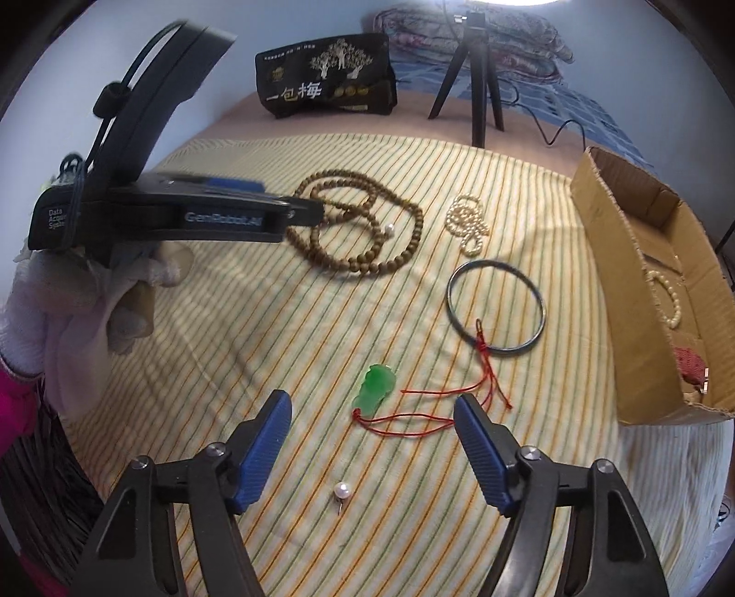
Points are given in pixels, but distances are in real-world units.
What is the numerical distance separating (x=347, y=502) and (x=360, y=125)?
42.3 centimetres

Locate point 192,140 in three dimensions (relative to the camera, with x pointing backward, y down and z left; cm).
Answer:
(-40.1, -35.7, 35.5)

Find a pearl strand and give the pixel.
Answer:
(469, 221)

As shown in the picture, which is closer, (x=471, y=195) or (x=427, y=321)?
(x=427, y=321)

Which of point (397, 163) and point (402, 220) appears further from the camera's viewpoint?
point (397, 163)

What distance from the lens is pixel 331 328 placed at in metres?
0.169

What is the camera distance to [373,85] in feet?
1.027

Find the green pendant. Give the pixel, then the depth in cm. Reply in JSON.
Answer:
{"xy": [375, 386], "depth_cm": 14.8}

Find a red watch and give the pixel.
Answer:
(689, 363)

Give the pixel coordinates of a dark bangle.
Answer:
(453,303)

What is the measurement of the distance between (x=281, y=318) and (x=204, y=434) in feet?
0.295

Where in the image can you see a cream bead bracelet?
(666, 299)

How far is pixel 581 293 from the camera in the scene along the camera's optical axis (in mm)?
166

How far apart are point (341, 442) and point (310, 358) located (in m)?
0.052

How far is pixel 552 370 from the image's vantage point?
144 millimetres

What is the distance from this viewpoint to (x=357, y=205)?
0.693 feet

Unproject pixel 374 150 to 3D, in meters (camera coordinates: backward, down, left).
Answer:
(-0.277, -0.188, -0.005)

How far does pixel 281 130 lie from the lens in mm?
350

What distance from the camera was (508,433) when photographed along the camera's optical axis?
8.2 centimetres

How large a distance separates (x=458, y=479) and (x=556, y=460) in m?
0.059

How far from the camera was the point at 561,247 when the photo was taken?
0.619 ft

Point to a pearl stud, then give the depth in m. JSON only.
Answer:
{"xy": [342, 489], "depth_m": 0.121}

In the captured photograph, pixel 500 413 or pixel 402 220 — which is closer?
pixel 500 413
